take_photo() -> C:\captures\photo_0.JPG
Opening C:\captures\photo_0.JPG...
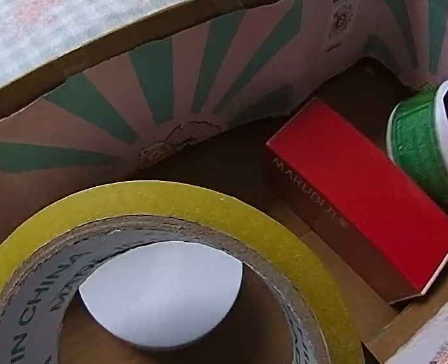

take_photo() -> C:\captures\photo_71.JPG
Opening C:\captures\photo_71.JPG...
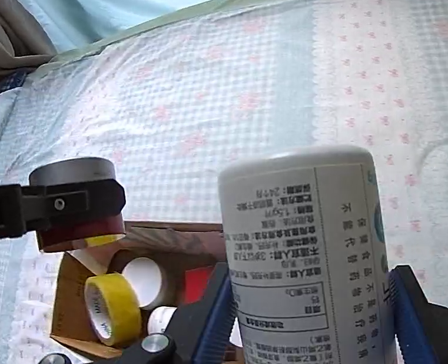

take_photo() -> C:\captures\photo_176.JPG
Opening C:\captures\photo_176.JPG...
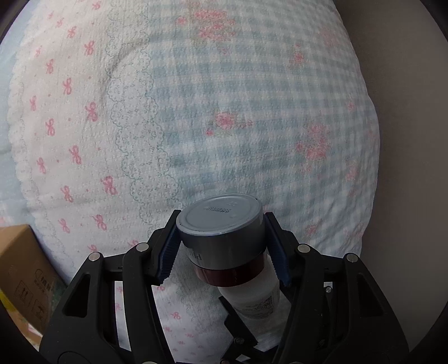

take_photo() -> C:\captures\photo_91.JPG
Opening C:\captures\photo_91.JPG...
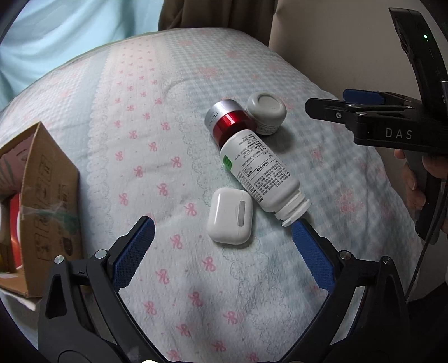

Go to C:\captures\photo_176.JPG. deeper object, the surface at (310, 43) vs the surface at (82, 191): the surface at (310, 43)
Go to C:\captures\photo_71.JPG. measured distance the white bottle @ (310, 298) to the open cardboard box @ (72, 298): 47.6 cm
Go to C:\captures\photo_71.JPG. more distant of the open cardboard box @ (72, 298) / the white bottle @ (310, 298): the open cardboard box
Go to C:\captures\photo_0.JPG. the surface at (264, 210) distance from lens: 21.3 cm
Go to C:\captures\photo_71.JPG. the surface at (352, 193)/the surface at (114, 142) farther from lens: the surface at (114, 142)
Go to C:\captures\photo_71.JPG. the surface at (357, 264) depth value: 8.3 cm
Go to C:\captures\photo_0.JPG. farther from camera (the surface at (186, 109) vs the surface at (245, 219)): the surface at (186, 109)
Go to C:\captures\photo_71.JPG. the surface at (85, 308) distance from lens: 48.2 cm
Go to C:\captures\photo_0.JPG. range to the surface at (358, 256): 18.8 cm
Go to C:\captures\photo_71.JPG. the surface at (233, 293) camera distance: 10.0 cm
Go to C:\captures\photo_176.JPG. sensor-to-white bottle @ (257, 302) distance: 10.3 cm
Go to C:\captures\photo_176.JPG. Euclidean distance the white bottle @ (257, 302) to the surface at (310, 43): 26.3 cm
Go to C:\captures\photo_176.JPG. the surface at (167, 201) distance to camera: 13.4 cm
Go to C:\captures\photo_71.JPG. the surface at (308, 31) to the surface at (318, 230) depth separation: 50.9 cm
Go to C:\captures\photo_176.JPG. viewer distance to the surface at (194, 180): 13.6 cm
